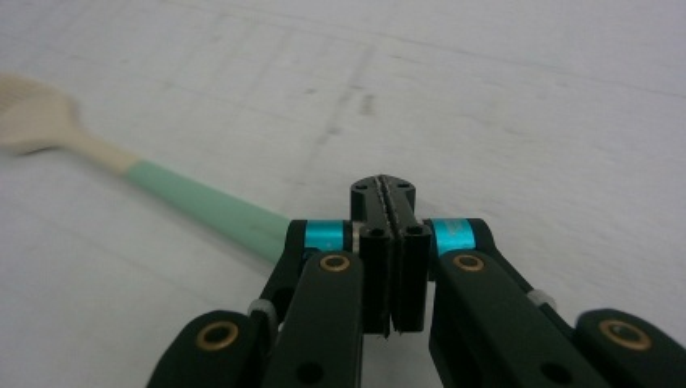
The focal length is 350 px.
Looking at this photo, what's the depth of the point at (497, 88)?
137mm.
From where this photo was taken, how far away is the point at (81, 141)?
143mm.
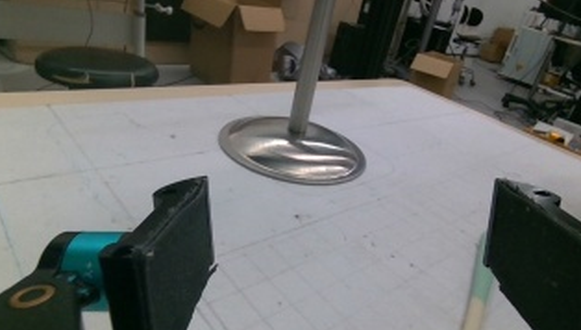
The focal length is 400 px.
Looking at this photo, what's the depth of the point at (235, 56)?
2377mm.
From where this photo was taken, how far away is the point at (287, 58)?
2715mm.
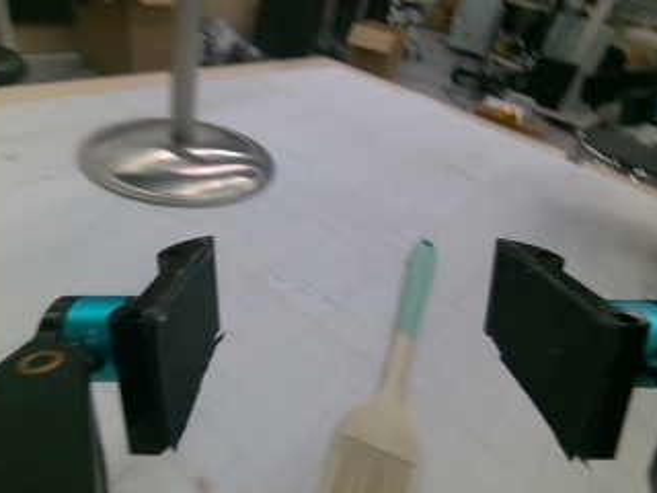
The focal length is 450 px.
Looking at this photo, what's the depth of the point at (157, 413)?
70mm.
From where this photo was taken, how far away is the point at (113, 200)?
287mm.
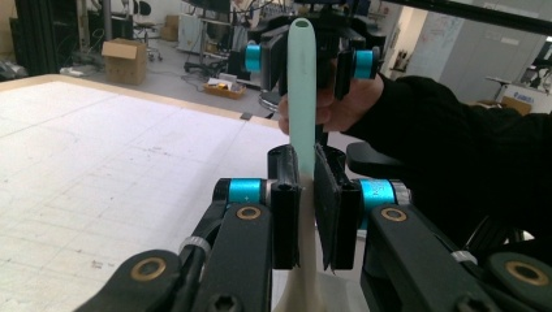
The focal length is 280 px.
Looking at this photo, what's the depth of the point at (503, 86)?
3315mm.
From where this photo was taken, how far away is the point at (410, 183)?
354mm.
